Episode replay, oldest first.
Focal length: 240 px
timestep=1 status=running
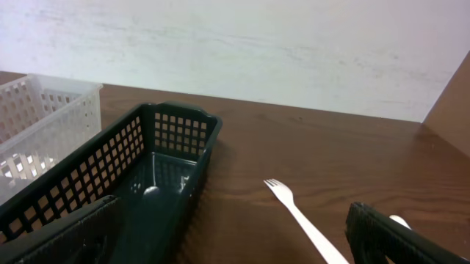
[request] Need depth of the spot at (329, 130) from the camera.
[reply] About 54.2 cm.
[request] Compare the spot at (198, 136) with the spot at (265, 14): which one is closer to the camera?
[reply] The spot at (198, 136).
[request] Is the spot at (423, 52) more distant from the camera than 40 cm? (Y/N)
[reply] Y.
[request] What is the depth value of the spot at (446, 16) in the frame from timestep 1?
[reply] About 51.1 cm.
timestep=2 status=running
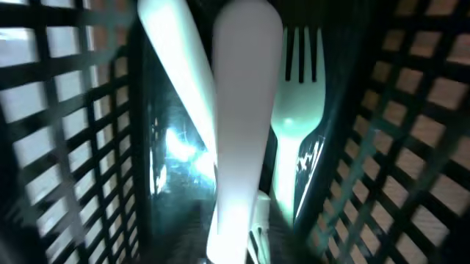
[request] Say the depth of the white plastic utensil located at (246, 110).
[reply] About 8.7 cm.
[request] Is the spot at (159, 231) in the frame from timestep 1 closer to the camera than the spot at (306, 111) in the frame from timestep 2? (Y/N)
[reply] N.
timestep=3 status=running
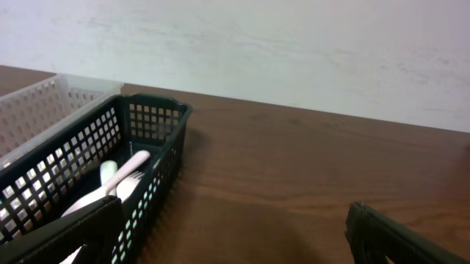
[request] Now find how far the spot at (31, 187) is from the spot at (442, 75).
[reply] About 75.7 cm.
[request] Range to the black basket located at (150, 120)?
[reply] About 38.5 cm.
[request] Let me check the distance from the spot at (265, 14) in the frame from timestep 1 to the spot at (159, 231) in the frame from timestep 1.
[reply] About 45.9 cm.
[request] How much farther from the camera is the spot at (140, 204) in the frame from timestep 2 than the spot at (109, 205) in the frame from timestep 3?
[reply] 6.0 cm.
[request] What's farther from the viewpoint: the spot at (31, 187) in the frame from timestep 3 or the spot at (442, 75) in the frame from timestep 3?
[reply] The spot at (442, 75) in the frame from timestep 3.
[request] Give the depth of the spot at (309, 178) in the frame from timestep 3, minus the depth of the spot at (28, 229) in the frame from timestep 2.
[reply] 31.0 cm.
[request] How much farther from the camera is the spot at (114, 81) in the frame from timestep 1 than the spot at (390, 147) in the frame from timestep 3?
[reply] 9.5 cm.
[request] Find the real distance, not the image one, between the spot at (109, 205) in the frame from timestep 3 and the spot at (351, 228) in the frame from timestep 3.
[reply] About 9.3 cm.
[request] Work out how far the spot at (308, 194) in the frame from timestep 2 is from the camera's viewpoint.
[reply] About 14.7 cm.
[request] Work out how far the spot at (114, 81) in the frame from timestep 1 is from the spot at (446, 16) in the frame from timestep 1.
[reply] About 77.1 cm.
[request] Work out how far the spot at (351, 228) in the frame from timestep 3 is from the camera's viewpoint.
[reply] About 9.1 cm.
